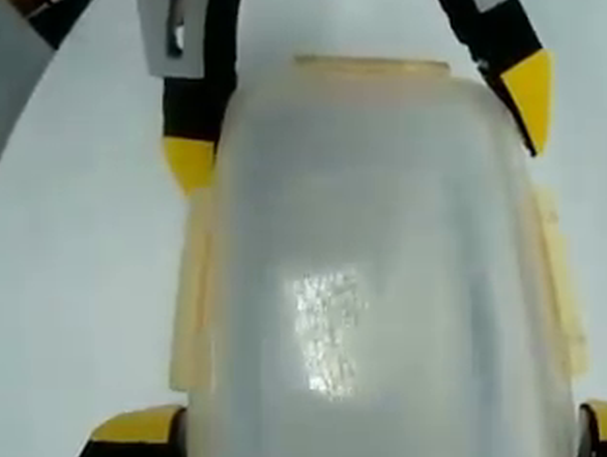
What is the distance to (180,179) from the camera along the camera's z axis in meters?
0.160

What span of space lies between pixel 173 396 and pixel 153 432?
8.2 cm

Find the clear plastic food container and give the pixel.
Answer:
[370, 339]

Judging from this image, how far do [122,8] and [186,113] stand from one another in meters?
0.256

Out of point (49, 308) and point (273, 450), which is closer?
point (273, 450)

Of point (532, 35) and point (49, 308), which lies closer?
point (532, 35)

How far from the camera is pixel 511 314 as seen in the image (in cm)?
11.3

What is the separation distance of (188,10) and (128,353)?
0.149 metres

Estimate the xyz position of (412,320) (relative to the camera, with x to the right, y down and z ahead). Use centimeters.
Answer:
(3.2, 2.8, 11.7)

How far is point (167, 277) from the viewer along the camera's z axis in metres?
0.194

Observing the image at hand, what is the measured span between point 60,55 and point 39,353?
0.801ft

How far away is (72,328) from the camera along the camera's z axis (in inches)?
7.25

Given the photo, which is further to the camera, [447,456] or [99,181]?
[99,181]

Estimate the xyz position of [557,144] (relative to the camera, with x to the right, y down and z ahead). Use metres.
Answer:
(0.158, -0.054, 0.219)

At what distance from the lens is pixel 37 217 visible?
21.4 cm

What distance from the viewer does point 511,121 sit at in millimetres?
131

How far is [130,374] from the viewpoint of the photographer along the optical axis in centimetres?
17.3

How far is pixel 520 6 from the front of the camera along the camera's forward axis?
0.109 metres
